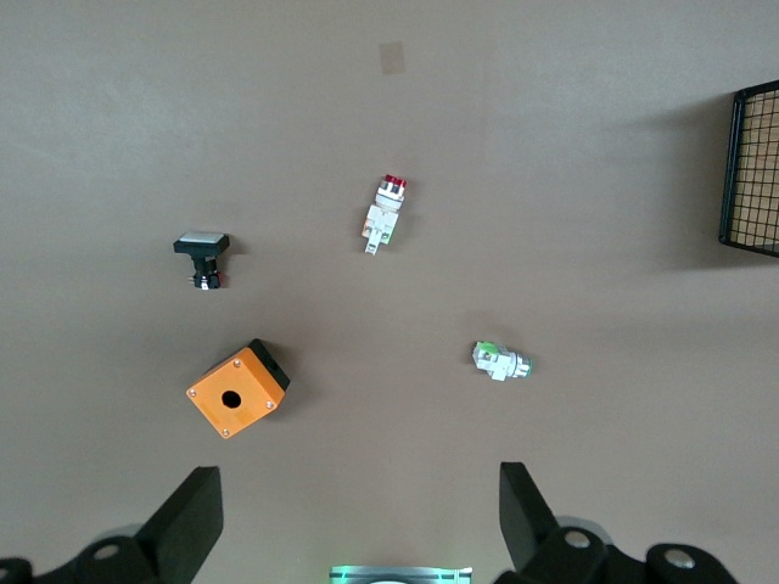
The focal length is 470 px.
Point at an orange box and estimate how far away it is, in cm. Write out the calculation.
Location: (245, 388)
Endpoints: (205, 416), (278, 365)
Size in pixels = sqrt((278 - 205)^2 + (416 - 365)^2) = 89 px
Real size ≈ 9.7 cm
Depth = focal length * real size / size in pixels = 470 * 9.7 / 89 = 51.2 cm
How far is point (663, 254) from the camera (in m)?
0.520
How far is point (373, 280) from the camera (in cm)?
54.1
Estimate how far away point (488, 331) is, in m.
0.552
